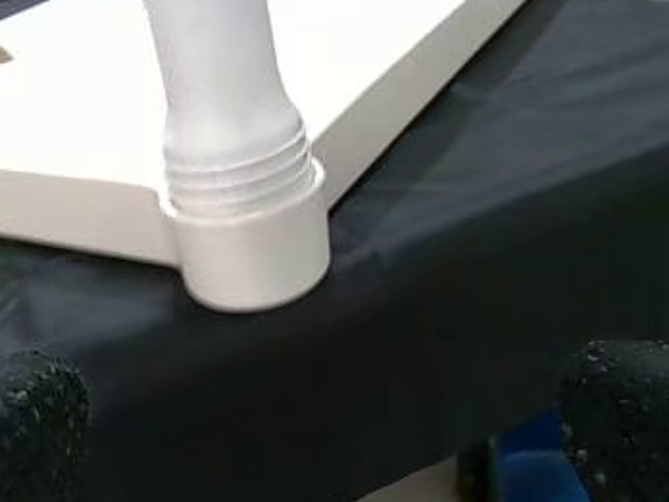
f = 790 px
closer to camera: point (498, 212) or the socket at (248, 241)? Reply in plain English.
Going with the socket at (248, 241).
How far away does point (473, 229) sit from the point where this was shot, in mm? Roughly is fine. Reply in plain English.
The depth is 261 mm.
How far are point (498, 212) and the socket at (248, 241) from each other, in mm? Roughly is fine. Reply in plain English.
About 89 mm, straight-line.
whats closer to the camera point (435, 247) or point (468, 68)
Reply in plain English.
I'd say point (435, 247).
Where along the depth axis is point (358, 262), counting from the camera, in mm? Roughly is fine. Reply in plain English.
I'd estimate 251 mm.
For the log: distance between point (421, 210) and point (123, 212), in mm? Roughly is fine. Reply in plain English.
They're about 101 mm apart.
